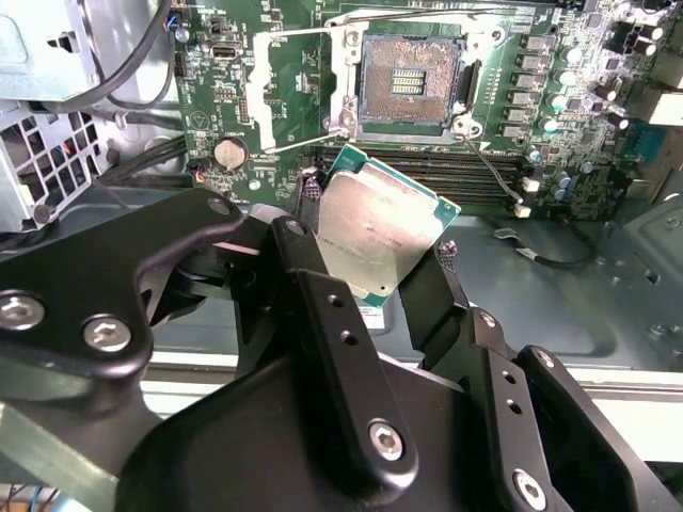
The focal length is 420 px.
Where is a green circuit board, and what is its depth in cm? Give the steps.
Location: (549, 116)
Opposite edges: (181, 109), (625, 109)
Size in the image = 625 - 181 = 444 px
Actual size: about 28.1 cm
Depth = focal length * actual size / size in the image = 420 * 28.1 / 444 = 26.6 cm
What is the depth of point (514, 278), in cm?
25.9
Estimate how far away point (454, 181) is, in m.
0.292
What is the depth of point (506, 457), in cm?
7.2
